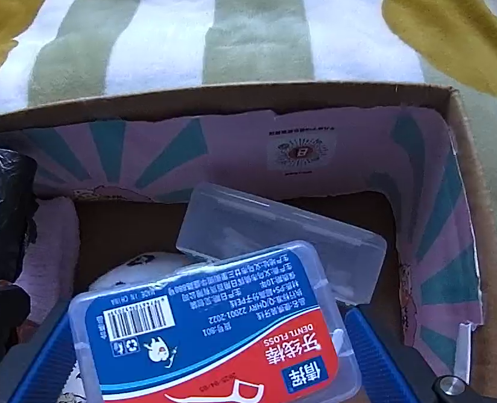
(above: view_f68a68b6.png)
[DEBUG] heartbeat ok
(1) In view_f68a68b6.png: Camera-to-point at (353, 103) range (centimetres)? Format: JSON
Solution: {"value_cm": 13.0}
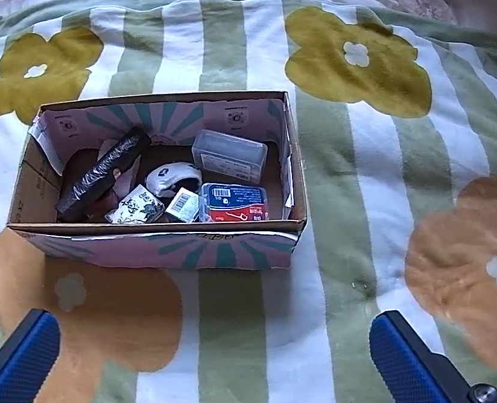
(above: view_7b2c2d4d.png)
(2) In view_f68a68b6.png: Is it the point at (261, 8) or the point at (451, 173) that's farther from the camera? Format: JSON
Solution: {"value": "point at (261, 8)"}
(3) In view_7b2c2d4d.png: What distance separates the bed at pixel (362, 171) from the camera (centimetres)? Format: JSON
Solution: {"value_cm": 47.8}
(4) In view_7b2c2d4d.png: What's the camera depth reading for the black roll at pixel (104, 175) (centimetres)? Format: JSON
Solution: {"value_cm": 42.1}
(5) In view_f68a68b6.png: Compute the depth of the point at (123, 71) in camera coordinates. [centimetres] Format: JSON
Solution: {"value_cm": 23.1}
